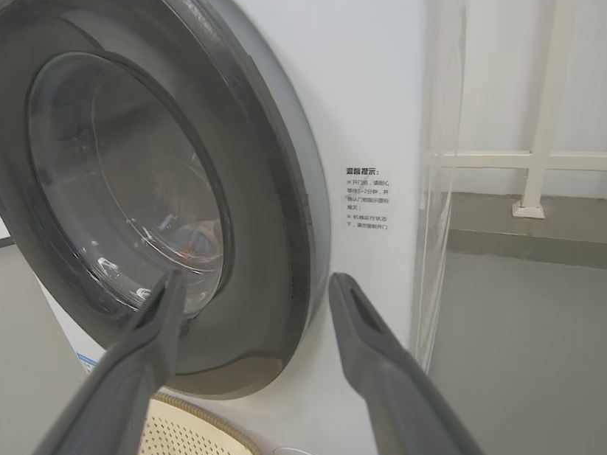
**Question:** distance camera point (376, 282)
**Answer:** about 28.5 centimetres

**Question:** What depth would a depth sensor at the camera report for the door at (261, 179)?
**Answer:** about 23.8 centimetres

**Question:** Which is closest to the camera between point (571, 199) and point (344, 73)?
**Answer:** point (344, 73)

**Question:** Looking at this photo, what's the depth of point (0, 431)?
**Answer:** about 59.1 centimetres

**Question:** How far away does point (245, 217) sit from the point where this was shot?
**Answer:** about 26.2 centimetres

**Question:** Estimate the camera's range to point (331, 59).
**Answer:** about 22.4 centimetres

